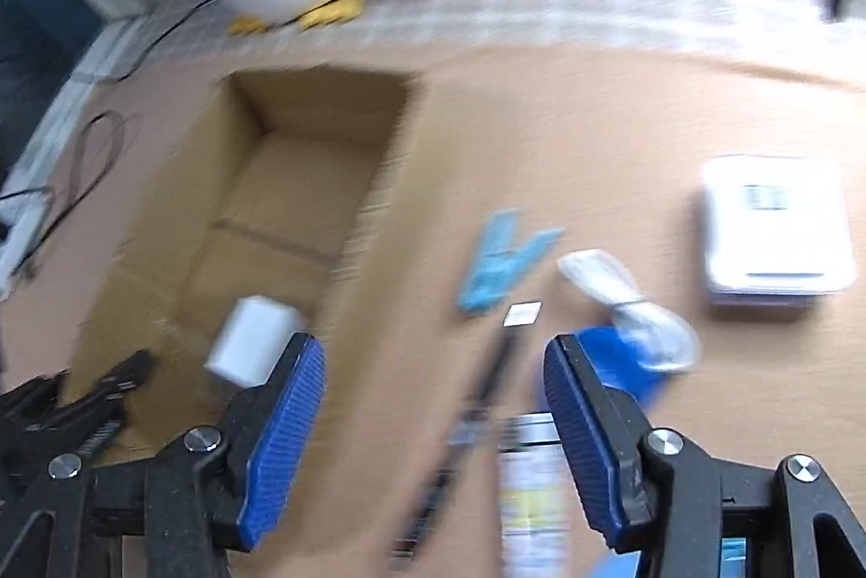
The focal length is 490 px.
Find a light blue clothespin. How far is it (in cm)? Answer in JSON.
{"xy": [498, 267], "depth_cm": 24.3}
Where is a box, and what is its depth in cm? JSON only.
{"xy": [272, 198], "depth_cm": 32.1}
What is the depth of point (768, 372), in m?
0.185
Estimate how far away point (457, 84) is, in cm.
32.2
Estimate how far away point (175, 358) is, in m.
0.289
